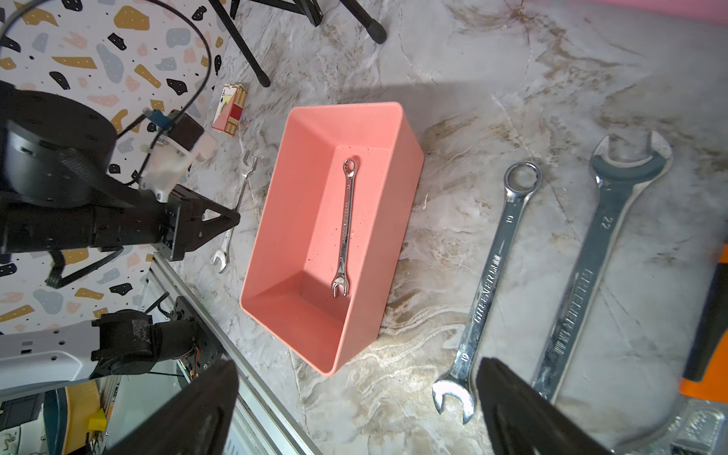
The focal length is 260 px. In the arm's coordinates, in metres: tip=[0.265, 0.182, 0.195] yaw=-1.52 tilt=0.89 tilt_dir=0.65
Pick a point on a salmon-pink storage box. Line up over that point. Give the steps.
Salmon-pink storage box: at (327, 326)
Going straight down, the gripper lands at: (467, 325)
Gap right in the image: about -0.159 m
Gap up in the image: about -0.011 m
Image right, in the arm's axes = (cos(yaw), sin(yaw)) = (cos(-1.52), sin(-1.52)) = (0.051, -0.999)
Image up, in the arm's axes = (-sin(yaw), cos(yaw)) = (0.999, 0.051)
Move = gap right * image right + gap up * image up = -0.159 * (0.051, -0.999) + (-0.011) * (0.999, 0.051) = (-0.019, 0.158) m
Goal = tip + move = (0.265, 0.182) + (-0.019, 0.158) = (0.246, 0.340) m
Length of the move = sqrt((-0.019)^2 + 0.158^2) = 0.159 m
Lined up already (within 0.02 m)? 0.159 >= 0.02, so no
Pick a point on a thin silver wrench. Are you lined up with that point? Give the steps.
Thin silver wrench: at (339, 280)
Going straight down, the gripper lands at: (467, 325)
Gap right in the image: about -0.148 m
Gap up in the image: about 0.040 m
Image right, in the arm's axes = (cos(yaw), sin(yaw)) = (cos(-1.52), sin(-1.52)) = (0.051, -0.999)
Image up, in the arm's axes = (-sin(yaw), cos(yaw)) = (0.999, 0.051)
Move = gap right * image right + gap up * image up = -0.148 * (0.051, -0.999) + 0.040 * (0.999, 0.051) = (0.032, 0.150) m
Goal = tip + move = (0.265, 0.182) + (0.032, 0.150) = (0.297, 0.332) m
Length of the move = sqrt(0.032^2 + 0.150^2) = 0.153 m
Lined up (within 0.02 m)? 0.153 >= 0.02, so no
